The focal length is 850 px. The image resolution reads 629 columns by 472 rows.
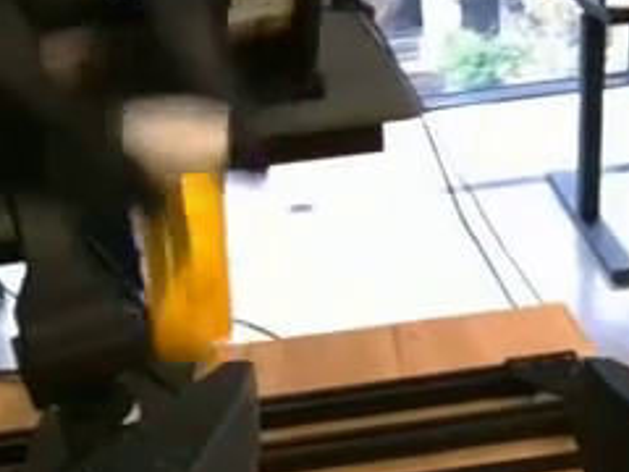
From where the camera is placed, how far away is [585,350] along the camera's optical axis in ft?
2.395

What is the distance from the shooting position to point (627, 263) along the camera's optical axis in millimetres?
2466

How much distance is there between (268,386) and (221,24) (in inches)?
20.43

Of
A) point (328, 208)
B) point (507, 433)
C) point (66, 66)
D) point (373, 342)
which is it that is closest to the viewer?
point (66, 66)

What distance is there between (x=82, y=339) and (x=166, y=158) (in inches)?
14.97

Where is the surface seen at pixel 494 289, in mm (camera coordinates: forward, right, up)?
(2469, 528, -158)

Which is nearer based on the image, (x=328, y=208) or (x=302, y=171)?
(x=328, y=208)

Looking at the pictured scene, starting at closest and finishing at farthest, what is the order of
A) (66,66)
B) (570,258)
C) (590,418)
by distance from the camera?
(590,418)
(66,66)
(570,258)

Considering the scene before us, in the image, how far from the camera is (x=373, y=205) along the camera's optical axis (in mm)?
3089

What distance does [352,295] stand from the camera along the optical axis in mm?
2542

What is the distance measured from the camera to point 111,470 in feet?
0.245

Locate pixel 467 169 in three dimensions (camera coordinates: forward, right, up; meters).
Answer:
(3.230, 0.589, 0.254)

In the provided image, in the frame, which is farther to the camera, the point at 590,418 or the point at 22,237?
the point at 22,237

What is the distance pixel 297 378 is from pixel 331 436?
0.096m

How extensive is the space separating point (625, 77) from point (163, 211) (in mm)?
3867

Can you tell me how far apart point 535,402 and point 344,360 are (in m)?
0.181

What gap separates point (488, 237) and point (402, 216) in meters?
0.347

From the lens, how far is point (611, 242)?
259.8 centimetres

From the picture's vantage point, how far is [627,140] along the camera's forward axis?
328.9 centimetres

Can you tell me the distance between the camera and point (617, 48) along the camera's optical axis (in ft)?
12.180

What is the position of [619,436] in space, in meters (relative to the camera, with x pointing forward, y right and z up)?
(0.090, 0.033, -0.022)

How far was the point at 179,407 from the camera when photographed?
0.090 metres

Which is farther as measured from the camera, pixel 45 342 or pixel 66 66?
pixel 45 342
